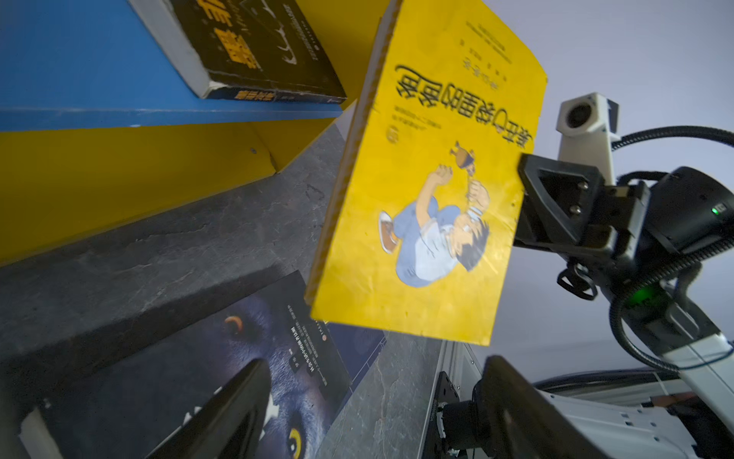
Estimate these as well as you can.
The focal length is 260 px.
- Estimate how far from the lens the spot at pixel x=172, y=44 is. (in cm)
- 14.5 cm
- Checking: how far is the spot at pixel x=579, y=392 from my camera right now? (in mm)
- 611 mm
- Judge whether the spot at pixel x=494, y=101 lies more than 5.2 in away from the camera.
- yep
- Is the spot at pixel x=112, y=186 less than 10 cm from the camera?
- nope
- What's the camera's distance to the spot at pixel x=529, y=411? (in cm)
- 6.8 cm
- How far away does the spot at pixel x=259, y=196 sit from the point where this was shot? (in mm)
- 353 mm
